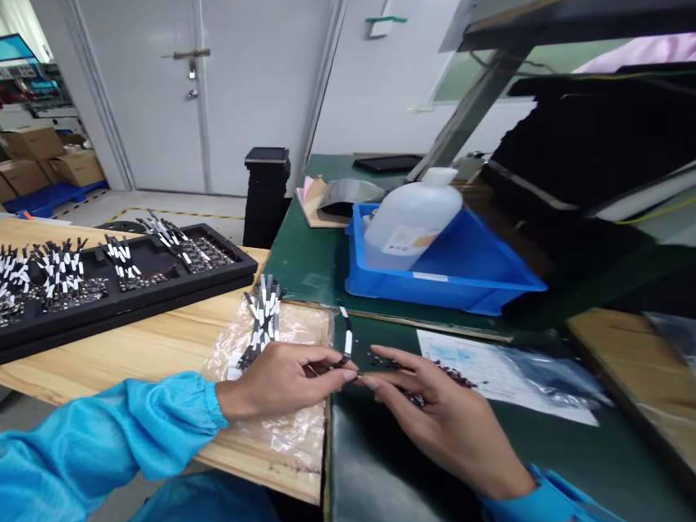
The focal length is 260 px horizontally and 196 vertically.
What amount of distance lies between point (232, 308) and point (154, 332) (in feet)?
0.455

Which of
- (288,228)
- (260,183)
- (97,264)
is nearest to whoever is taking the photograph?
(97,264)

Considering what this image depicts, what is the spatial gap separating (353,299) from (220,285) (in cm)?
21.9

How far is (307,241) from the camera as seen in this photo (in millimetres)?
629

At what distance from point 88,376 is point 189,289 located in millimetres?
215

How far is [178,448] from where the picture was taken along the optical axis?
181mm

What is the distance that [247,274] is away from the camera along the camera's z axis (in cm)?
43.1

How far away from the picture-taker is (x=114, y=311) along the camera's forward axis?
278 mm

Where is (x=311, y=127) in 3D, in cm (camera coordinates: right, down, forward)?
(-23.3, -121.6, 196.9)

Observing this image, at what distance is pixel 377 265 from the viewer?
1.779ft

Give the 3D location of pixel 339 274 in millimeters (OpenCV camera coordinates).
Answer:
(-14, 32, 536)

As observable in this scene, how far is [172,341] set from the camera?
12.60 inches

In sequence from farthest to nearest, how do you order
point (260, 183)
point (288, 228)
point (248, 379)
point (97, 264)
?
point (260, 183)
point (288, 228)
point (97, 264)
point (248, 379)

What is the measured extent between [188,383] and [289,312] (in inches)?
8.67

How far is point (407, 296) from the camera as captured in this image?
1.654 feet

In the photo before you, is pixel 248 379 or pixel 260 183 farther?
pixel 260 183

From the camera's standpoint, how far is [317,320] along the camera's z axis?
427 mm

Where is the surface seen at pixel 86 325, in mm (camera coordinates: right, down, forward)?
(-349, 127, 257)

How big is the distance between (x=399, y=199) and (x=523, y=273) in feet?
0.671

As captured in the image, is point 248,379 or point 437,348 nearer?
point 248,379

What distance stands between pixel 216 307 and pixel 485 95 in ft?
3.064

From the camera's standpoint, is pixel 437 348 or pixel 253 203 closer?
pixel 437 348

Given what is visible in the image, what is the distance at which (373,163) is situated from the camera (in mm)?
1157
